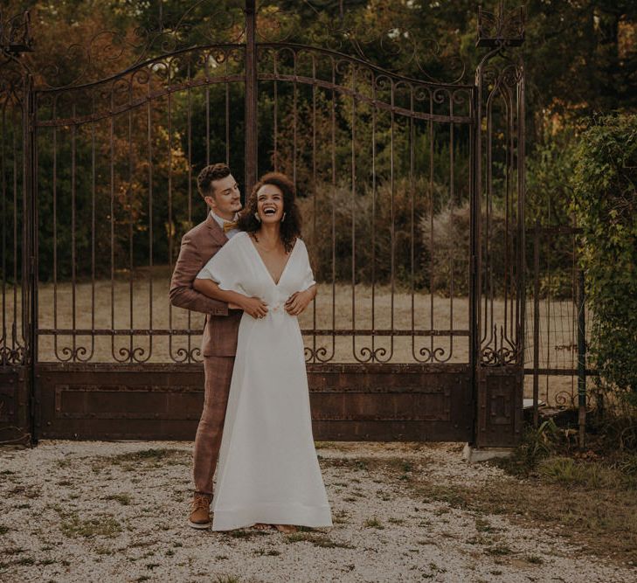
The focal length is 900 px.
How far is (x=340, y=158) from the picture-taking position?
18969 millimetres

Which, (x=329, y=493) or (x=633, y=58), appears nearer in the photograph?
(x=329, y=493)

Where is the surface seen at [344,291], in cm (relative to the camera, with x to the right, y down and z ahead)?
(46, 0, 1585)

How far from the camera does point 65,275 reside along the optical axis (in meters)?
21.0

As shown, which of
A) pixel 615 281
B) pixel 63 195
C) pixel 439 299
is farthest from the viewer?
pixel 63 195

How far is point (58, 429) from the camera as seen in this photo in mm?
6402

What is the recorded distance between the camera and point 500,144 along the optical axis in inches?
815

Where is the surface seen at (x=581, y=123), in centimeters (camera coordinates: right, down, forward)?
(558, -356, 1905)

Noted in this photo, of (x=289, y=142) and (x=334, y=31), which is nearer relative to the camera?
(x=334, y=31)

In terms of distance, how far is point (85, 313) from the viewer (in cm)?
1502

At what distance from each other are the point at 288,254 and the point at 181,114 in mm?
16450

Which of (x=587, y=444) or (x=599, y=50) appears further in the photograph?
(x=599, y=50)

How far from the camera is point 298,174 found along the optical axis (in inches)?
715

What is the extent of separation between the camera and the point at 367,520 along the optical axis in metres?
4.79

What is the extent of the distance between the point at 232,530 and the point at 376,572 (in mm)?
862

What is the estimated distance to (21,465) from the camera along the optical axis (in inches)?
235

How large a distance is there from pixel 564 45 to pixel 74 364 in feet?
51.5

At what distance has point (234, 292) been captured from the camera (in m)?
4.42

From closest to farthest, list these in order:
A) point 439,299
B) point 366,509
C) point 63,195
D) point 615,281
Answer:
point 366,509, point 615,281, point 439,299, point 63,195

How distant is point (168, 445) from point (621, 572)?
3772 millimetres

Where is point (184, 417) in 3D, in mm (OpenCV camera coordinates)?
(-947, 891, 6355)

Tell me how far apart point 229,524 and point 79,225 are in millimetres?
15539

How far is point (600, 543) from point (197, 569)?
2.03m
